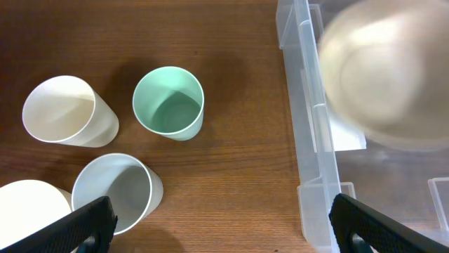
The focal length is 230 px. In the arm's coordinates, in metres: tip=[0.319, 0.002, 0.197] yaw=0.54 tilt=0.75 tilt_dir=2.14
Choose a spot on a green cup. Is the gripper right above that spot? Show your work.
Green cup: at (169, 94)
Spot straight below the gripper: (228, 200)
Gap right in the picture ~ -0.079 m
Gap up in the picture ~ 0.134 m
Picture right, in the arm's axes = (cos(yaw), sin(yaw)) = (cos(0.54), sin(0.54)) = (0.858, 0.514)
Picture up, in the arm's axes = (-sin(yaw), cos(yaw)) = (-0.514, 0.858)
Move = gap right * picture right + gap up * picture up = -0.079 * (0.858, 0.514) + 0.134 * (-0.514, 0.858) = (-0.137, 0.074) m
Goal = tip + move = (0.319, 0.002) + (-0.137, 0.074) = (0.182, 0.076) m
Length of the move = sqrt((-0.137)**2 + 0.074**2) = 0.156 m
Lined up (within 0.02 m)? 0.156 >= 0.02, so no
